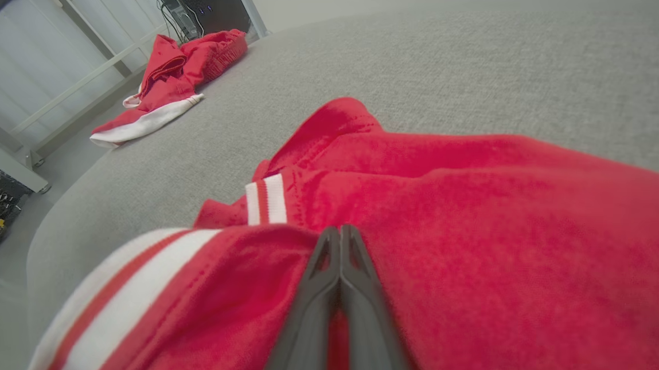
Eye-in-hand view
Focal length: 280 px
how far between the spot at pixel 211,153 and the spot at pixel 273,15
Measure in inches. 34.8 in
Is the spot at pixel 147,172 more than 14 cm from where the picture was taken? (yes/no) yes
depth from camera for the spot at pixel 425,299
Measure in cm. 7.3 cm
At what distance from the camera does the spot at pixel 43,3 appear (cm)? 193.9 cm
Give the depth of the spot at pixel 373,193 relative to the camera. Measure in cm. 10.4 cm
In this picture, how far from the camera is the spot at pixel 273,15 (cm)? 93.1 cm
